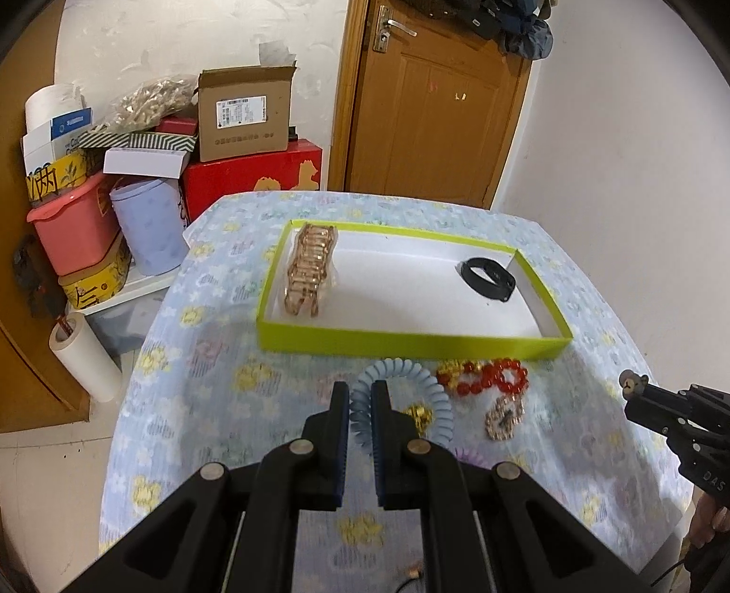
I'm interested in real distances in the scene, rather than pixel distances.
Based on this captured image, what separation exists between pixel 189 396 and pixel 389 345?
0.152 m

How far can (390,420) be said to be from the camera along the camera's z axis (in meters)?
0.089

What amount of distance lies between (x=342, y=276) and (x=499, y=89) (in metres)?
1.298

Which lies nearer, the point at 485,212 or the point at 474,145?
the point at 485,212

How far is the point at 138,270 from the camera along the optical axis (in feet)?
2.107

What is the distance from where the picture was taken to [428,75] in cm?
82.1

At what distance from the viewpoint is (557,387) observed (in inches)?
8.69

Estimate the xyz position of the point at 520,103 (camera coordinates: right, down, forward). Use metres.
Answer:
(0.759, -0.958, 1.042)

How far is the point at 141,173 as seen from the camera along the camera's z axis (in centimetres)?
47.5

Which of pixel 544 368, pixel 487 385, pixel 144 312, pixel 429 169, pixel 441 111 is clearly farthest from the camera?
pixel 429 169

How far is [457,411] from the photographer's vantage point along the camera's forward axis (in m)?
0.195

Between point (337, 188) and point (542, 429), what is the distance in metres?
1.021

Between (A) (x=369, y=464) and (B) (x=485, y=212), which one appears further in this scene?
(B) (x=485, y=212)

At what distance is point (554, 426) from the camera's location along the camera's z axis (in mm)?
189

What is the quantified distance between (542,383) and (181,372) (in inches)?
12.03

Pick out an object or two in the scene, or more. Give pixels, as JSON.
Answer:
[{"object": "blue coil hair tie", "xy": [436, 401]}]

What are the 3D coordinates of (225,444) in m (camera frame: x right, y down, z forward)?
(-0.089, 0.093, 0.152)

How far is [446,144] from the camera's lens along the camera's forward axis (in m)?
1.074
